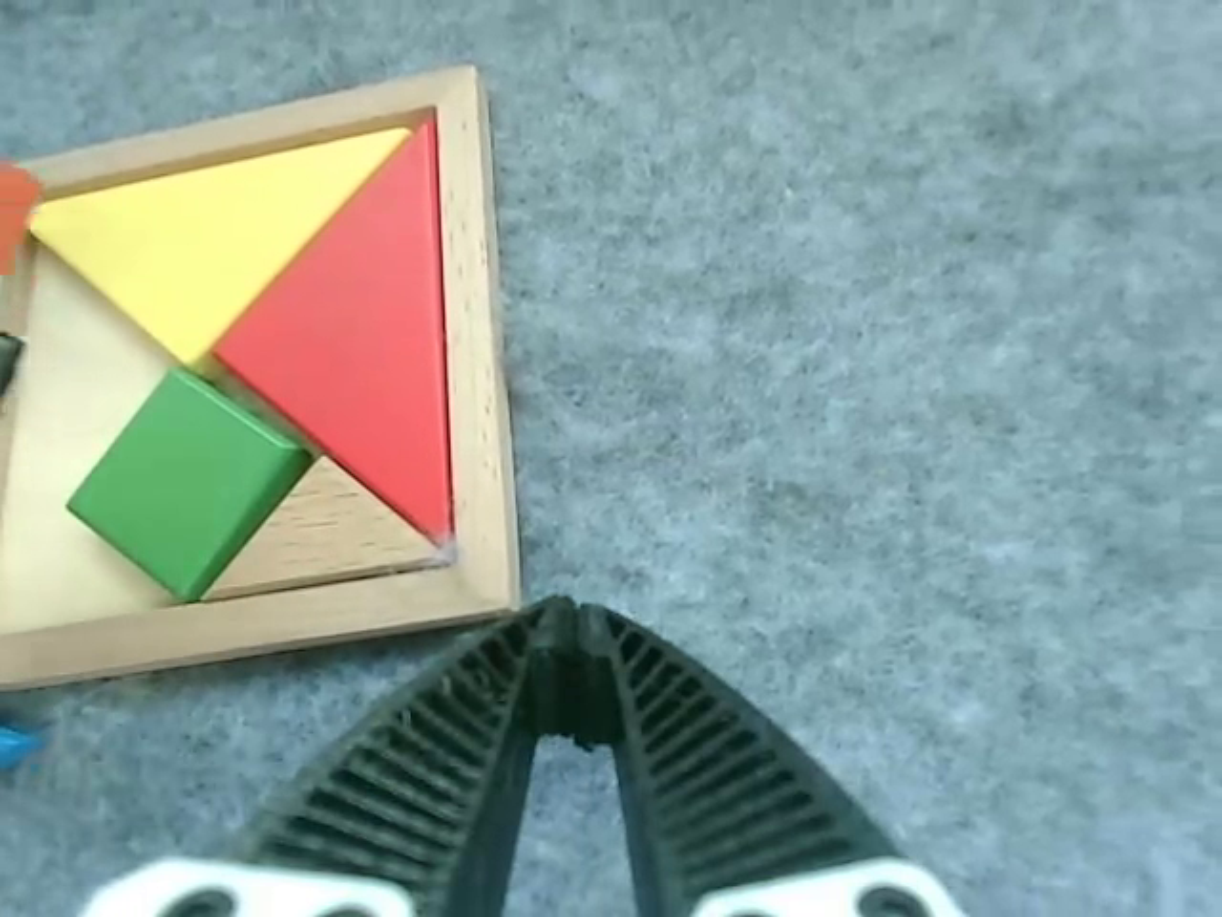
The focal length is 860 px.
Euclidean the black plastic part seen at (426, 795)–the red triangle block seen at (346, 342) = 3.9 inches.
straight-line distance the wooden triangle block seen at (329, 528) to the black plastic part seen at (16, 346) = 3.6 inches.
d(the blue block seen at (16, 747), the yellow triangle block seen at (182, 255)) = 3.9 inches.
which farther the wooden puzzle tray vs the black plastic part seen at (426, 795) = The wooden puzzle tray.
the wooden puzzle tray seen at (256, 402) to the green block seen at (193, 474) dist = 0.7 inches.
